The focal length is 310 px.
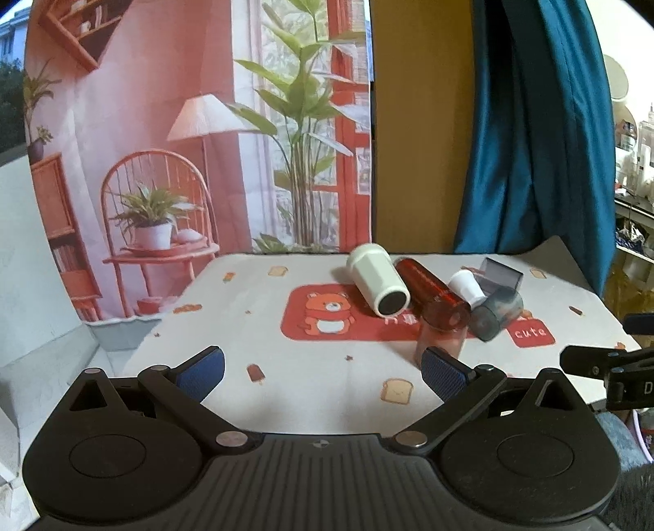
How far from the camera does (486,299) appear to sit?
457 millimetres

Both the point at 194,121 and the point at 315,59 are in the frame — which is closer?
the point at 315,59

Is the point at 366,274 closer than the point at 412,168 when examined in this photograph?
Yes

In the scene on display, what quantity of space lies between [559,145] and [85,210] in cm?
146.6

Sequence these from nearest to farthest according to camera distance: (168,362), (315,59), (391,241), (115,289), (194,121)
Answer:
(168,362), (315,59), (194,121), (391,241), (115,289)

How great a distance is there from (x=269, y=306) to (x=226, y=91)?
2.114 feet

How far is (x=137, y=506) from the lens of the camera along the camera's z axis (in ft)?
0.111

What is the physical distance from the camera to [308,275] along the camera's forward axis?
692 mm

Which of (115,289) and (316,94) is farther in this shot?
(115,289)

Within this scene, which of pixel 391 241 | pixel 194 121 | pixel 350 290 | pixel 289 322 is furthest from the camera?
pixel 391 241

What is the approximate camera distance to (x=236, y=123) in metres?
0.798

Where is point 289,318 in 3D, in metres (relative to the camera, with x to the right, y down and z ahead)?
(-0.059, 0.078, 0.551)

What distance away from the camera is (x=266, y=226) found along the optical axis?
978mm

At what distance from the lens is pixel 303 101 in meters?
0.783

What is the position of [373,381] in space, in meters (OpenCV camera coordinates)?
(0.073, 0.149, 0.408)

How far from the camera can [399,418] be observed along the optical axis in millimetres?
348

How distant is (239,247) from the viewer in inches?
39.78

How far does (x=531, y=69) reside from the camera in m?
0.412

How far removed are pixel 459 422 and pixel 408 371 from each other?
0.382 meters

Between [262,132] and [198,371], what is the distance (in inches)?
33.88

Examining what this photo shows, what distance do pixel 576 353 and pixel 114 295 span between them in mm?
1375

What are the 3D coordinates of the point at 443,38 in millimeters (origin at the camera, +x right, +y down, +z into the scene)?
(309, -605, 549)

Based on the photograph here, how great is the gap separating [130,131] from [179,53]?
0.299 metres
